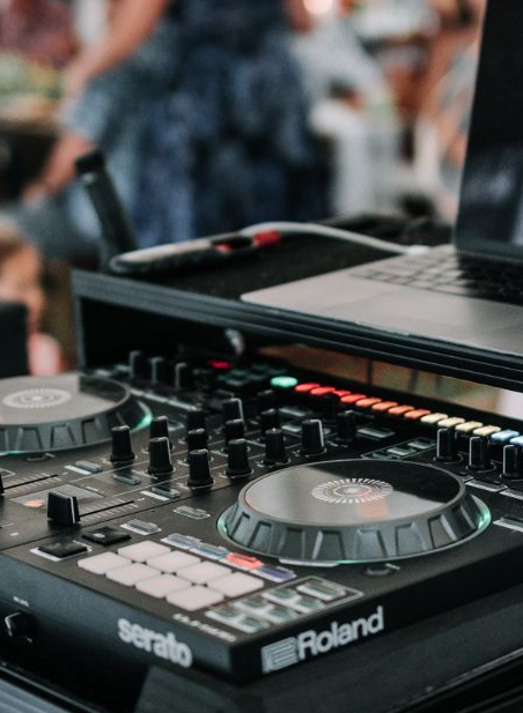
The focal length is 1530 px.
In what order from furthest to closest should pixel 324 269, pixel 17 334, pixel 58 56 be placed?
pixel 58 56, pixel 17 334, pixel 324 269

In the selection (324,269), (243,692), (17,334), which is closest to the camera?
(243,692)

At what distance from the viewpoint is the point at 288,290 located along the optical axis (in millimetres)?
1215

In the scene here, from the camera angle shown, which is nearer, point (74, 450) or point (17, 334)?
point (74, 450)

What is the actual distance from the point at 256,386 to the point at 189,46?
2.66 meters

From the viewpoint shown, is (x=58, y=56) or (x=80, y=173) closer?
(x=80, y=173)

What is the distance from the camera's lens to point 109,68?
3.79 metres

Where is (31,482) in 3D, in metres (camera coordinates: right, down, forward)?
(-0.15, 0.08, 1.02)

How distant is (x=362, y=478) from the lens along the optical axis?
3.05 feet

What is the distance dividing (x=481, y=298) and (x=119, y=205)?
404mm

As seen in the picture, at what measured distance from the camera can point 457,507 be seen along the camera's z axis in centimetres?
89

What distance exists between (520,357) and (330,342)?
0.18 m

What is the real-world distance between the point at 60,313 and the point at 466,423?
2979mm

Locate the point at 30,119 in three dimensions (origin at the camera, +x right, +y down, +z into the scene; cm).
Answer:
(-67, -68, 439)

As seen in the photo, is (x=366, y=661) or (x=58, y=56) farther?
(x=58, y=56)

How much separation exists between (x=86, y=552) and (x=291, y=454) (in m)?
0.20

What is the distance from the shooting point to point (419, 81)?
5.03m

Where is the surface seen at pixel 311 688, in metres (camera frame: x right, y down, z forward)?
(0.03, 0.16, 0.78)

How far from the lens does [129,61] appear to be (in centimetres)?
376

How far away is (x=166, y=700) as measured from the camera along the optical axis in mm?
784

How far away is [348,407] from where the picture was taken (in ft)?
3.73

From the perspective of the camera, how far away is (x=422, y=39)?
508cm

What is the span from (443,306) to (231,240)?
0.31 m
